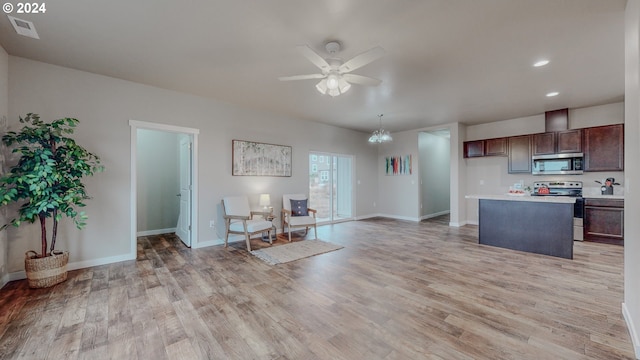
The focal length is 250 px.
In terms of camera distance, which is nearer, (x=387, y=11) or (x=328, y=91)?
(x=387, y=11)

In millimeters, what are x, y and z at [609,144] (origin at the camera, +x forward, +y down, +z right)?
(4719, -667, 5439)

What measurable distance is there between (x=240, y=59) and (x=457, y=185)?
5.89m

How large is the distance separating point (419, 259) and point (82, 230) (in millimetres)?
4801

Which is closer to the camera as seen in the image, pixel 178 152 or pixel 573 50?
pixel 573 50

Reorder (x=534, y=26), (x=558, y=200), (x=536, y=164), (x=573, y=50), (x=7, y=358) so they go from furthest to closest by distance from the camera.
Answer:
(x=536, y=164) > (x=558, y=200) > (x=573, y=50) > (x=534, y=26) > (x=7, y=358)

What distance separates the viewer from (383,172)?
810 cm

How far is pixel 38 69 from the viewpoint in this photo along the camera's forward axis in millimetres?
3178

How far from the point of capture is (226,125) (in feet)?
15.8

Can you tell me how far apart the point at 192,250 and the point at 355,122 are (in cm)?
461

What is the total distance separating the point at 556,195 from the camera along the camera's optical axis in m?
5.29

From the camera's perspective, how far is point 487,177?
650 centimetres

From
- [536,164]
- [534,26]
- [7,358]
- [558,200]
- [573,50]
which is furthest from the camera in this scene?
[536,164]

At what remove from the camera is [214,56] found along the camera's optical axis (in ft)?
9.94

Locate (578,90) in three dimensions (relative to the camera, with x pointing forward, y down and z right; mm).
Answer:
(4137, -1474, 4258)

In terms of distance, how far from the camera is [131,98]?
3.81m

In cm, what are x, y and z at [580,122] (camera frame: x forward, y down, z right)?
(518, -118, 537)

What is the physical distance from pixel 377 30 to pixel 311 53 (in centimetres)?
75

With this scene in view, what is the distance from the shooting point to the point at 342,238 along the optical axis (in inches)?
205

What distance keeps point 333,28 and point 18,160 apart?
4.02m

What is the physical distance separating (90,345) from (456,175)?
7119mm

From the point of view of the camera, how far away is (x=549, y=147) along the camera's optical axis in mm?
5328

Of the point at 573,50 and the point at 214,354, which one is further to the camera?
the point at 573,50
